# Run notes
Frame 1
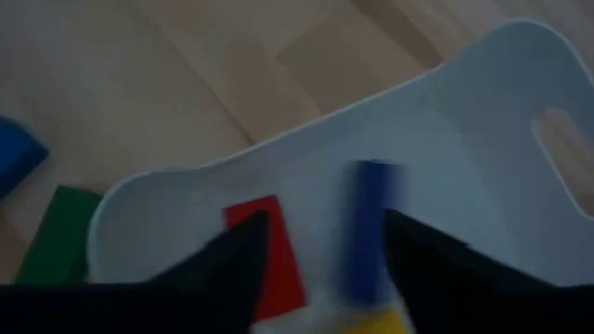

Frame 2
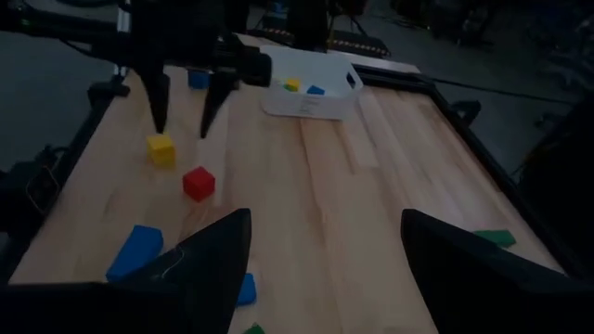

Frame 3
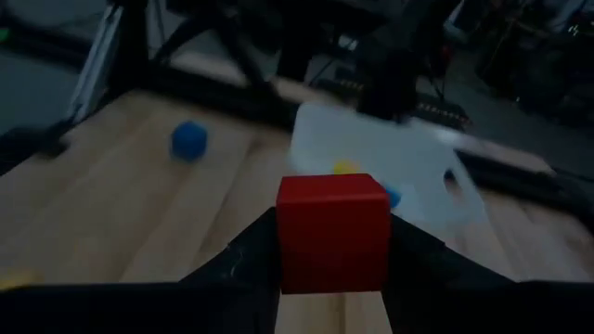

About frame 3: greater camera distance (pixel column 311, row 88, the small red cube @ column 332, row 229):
pixel column 311, row 88
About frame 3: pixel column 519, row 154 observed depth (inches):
23.6
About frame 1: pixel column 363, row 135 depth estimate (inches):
7.5
